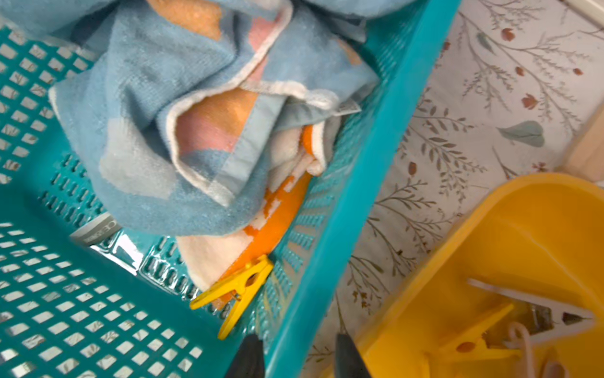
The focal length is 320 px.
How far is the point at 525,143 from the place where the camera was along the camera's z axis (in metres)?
0.245

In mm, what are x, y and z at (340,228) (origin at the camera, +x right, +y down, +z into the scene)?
(16, 15, 135)

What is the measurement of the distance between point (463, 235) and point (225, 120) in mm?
138

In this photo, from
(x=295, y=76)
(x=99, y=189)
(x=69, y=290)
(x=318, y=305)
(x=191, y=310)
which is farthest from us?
(x=191, y=310)

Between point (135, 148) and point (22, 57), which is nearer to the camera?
point (135, 148)

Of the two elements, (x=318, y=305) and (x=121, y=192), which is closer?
(x=318, y=305)

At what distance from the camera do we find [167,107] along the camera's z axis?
15.9cm

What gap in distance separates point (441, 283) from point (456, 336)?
31 millimetres

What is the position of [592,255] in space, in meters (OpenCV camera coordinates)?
(0.179, 0.038, 0.203)

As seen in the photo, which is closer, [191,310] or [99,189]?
[99,189]

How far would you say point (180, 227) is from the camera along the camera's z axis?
0.194 metres

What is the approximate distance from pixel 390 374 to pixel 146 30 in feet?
0.793

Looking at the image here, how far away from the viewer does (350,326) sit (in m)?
0.226

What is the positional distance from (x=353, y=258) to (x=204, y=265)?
105mm

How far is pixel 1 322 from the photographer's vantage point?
0.160 m

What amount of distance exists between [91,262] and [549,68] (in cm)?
37.4

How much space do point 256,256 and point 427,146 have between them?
5.84 inches

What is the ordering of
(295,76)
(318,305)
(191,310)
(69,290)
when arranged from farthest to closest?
(191,310), (69,290), (295,76), (318,305)

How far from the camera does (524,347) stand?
20.2 centimetres

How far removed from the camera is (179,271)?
23.3 centimetres

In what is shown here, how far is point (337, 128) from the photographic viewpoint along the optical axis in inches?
8.28

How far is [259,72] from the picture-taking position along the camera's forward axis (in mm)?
168

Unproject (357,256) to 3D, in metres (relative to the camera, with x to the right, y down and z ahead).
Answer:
(0.039, 0.044, 0.233)
